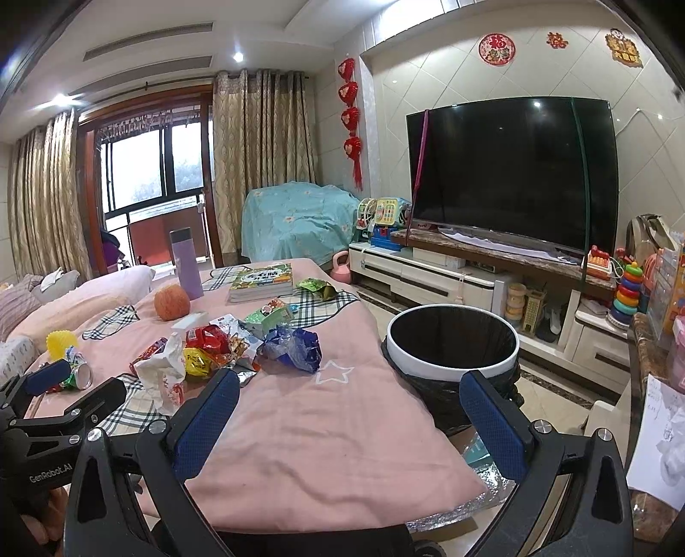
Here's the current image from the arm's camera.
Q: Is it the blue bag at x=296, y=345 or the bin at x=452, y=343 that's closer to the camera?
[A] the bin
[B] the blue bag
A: B
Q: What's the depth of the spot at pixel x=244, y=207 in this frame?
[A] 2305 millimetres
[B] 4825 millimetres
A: A
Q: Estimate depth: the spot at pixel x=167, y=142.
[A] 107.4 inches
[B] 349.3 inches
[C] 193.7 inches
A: A
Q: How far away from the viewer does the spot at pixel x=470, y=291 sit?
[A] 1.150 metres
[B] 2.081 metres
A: A
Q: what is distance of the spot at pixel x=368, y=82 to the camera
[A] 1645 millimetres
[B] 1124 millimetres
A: A
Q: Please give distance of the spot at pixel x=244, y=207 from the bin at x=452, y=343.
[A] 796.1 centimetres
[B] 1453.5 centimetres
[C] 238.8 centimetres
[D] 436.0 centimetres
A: C
